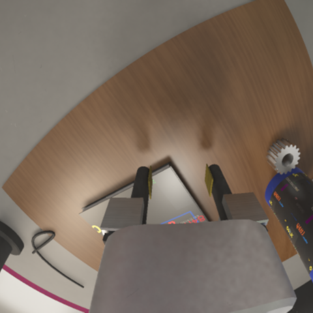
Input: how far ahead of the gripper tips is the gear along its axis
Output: 0.9 centimeters
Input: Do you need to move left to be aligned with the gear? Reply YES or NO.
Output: NO
